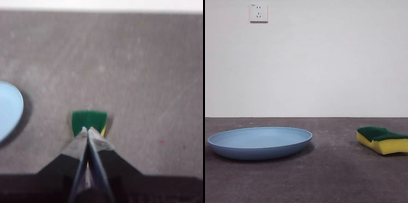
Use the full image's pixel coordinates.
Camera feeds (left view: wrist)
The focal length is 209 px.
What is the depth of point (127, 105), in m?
0.447
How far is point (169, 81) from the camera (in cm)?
48.7
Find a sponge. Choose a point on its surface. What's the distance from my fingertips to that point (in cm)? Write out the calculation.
Where the fingertips would meet: pixel (88, 134), depth ≈ 13.4 cm
Sponge: pixel (89, 120), depth ≈ 38.7 cm
Forward = object depth − fingertip depth = 38.7 − 13.4 = 25.3 cm
Right of the fingertips ≈ 0.2 cm
Down from the fingertips ≈ 2.2 cm
Distance = √(forward² + right² + down²) = √(25.3² + 0.2² + 2.2²) = 25.4 cm
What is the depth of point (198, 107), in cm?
42.6
